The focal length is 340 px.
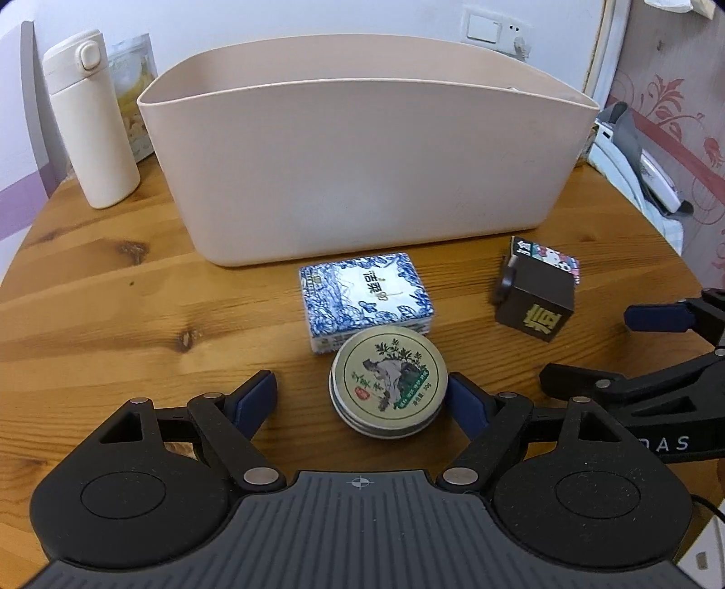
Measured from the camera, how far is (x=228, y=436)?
75 millimetres

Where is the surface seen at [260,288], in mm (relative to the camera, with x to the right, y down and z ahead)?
(-61, -5, 202)

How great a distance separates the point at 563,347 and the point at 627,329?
0.072 metres

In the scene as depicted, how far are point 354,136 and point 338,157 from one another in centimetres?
1.4

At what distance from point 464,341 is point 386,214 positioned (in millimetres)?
85

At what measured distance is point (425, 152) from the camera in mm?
158

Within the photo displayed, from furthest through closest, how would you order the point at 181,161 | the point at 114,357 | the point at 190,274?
1. the point at 190,274
2. the point at 114,357
3. the point at 181,161

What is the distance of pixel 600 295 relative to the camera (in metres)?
0.212

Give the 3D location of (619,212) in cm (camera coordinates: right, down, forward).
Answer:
(29.8, -9.8, 29.7)

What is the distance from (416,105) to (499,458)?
139 millimetres

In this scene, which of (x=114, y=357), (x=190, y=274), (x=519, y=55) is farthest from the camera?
(x=519, y=55)

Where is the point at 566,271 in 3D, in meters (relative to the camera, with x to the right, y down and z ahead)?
(0.125, -0.016, 0.179)

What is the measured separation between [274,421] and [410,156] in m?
0.145

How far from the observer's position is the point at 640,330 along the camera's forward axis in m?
0.176

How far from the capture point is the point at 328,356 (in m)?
0.175

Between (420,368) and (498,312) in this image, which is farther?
(498,312)

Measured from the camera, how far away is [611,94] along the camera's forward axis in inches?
21.52

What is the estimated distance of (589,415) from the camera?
3.07 inches

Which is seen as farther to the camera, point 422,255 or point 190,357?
point 422,255

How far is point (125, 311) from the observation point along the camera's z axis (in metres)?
0.185

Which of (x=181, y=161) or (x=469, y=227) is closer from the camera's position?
(x=181, y=161)

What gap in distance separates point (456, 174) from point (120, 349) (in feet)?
0.735

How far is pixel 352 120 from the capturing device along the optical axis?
13.4 centimetres
